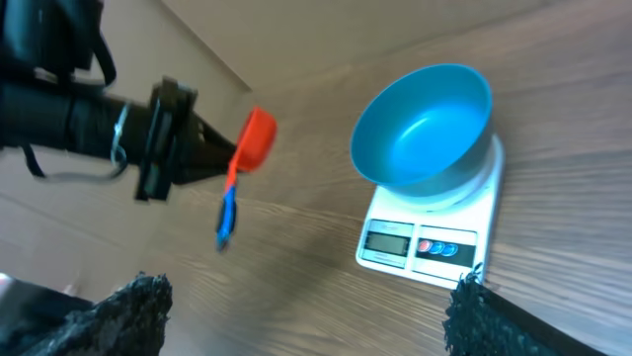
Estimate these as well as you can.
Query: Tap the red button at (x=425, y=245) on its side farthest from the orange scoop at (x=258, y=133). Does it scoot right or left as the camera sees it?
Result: Left.
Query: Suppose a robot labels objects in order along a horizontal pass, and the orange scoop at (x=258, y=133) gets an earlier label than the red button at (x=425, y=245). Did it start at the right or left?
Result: Left.
